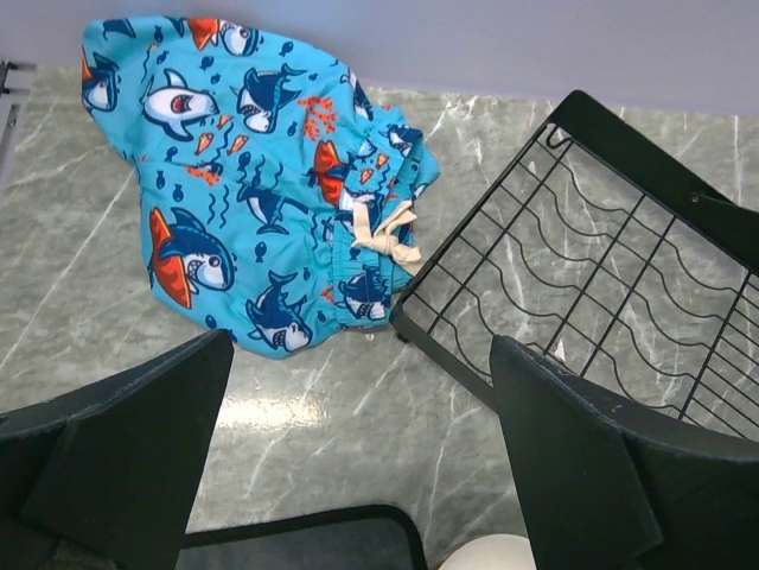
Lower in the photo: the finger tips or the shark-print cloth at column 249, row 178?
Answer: The finger tips
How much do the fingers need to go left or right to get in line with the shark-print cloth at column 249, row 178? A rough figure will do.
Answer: 10 cm left
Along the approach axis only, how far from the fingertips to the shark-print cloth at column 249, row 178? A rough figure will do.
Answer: Approximately 23 cm
